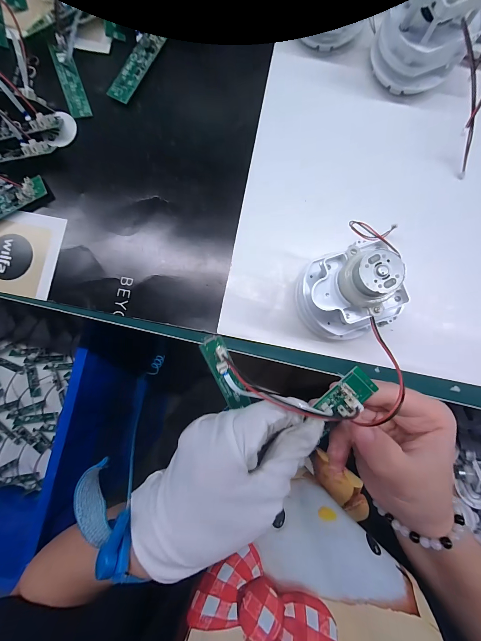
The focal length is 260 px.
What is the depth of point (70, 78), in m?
0.241
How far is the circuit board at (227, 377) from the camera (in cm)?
20.0
